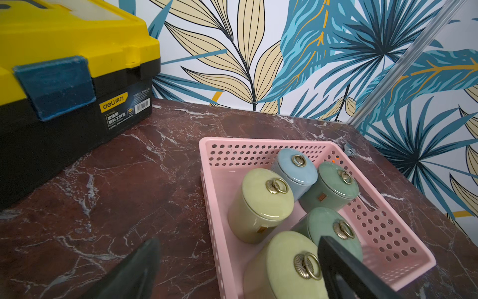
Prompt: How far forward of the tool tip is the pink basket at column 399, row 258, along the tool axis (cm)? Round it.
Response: About 12 centimeters.

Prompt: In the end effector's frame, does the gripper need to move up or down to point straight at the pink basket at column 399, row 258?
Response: To aim directly at the pink basket at column 399, row 258, the end effector must shift, in its own frame, down.

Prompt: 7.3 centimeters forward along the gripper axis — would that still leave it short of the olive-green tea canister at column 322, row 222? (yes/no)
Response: Yes

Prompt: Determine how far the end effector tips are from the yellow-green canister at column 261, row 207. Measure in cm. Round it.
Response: roughly 13 centimeters

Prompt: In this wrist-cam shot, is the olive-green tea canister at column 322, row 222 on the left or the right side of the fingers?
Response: The olive-green tea canister at column 322, row 222? right.

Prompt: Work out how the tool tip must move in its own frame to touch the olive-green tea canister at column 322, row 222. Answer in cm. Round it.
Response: In the end effector's own frame, reaching the olive-green tea canister at column 322, row 222 takes a move of 12 centimeters right, 10 centimeters down and 10 centimeters forward.

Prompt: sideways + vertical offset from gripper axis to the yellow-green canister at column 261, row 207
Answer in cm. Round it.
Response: To line the gripper up with the yellow-green canister at column 261, row 207 in its own frame, it should move 3 centimeters right and 8 centimeters down.

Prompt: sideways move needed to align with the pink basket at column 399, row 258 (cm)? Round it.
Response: 28 centimeters right to line up with the pink basket at column 399, row 258.

